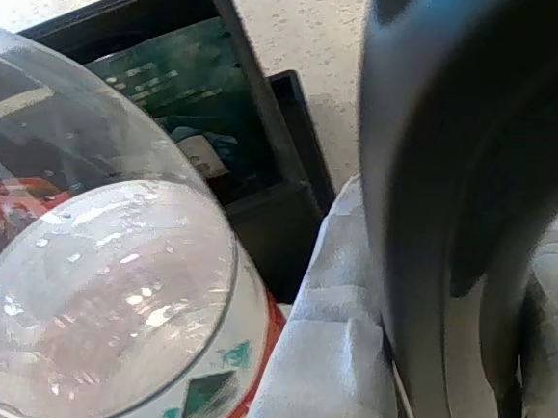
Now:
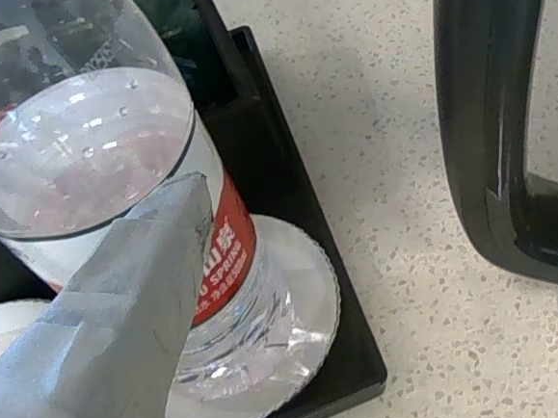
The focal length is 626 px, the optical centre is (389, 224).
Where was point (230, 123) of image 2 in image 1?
[273, 210]
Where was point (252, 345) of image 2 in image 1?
out of view
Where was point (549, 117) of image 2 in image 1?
out of view
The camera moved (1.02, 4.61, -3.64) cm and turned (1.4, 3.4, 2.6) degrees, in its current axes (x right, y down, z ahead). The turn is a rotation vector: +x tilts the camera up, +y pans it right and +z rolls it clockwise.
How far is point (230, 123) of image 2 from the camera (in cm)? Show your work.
Same point in image 1: (273, 210)
Lens distortion: small
Without the rotation = (273, 210) rotated by (-1.4, -3.4, -2.6) degrees = (234, 231)
Disparity in y = 231 - 123 = 108 px
Pixels from centre = 231 - 224 = 7 px
Depth = (focal length * move down - pixels from centre * move ahead) / disparity = (626 * 4.61 - 7 * (-3.64)) / 108 = (2885.86 - (-25.48)) / 108 = 2911.34 / 108 = 27.0 cm
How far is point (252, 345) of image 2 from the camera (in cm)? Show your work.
Same point in image 1: out of view, so can't triangulate
Estimated depth ≈ 22.9 cm
